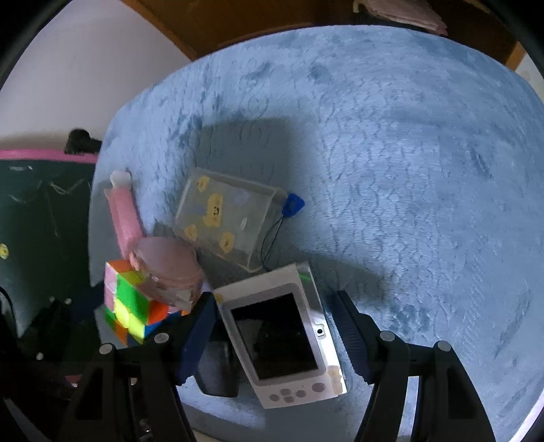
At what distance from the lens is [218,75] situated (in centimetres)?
14.7

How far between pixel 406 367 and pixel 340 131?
0.130 m

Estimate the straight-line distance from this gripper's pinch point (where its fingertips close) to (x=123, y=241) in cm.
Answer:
13.9

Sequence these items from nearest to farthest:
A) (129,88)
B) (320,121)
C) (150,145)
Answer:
1. (320,121)
2. (150,145)
3. (129,88)

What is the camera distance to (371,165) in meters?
0.110

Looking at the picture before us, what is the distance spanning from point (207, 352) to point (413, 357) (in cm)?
11.6

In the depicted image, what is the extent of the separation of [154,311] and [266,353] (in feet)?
0.221

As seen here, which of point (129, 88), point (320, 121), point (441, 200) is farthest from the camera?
point (129, 88)

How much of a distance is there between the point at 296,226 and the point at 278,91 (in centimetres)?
10.5

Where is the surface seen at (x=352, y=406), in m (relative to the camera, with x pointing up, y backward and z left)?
(-0.118, -0.108, -0.055)

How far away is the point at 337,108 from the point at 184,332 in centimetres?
15.6

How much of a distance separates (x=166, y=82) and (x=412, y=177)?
27.0 centimetres

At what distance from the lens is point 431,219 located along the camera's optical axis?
99mm

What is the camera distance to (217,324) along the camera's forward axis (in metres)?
0.117

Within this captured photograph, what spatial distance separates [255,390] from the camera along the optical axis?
104mm

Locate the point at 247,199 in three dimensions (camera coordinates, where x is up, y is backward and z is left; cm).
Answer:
(2.1, -10.5, 1.4)

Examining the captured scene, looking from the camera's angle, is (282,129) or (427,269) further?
(282,129)

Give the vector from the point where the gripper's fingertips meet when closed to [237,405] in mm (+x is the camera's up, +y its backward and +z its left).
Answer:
(-101, -5, 32)

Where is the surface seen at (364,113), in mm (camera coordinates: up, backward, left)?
(83, -111, -59)

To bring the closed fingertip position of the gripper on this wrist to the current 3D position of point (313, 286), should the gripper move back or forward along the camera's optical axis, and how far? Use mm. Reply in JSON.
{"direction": "back", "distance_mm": 27}

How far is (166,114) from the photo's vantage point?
0.164 metres

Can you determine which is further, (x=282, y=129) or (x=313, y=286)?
(x=282, y=129)

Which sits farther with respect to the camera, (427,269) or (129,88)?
(129,88)

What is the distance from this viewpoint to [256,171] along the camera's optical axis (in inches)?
5.20

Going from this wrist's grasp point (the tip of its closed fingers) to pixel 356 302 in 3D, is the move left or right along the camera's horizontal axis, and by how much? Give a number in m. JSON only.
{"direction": "right", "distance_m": 0.046}

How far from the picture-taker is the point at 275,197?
106 millimetres

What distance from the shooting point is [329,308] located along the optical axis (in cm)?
11.7
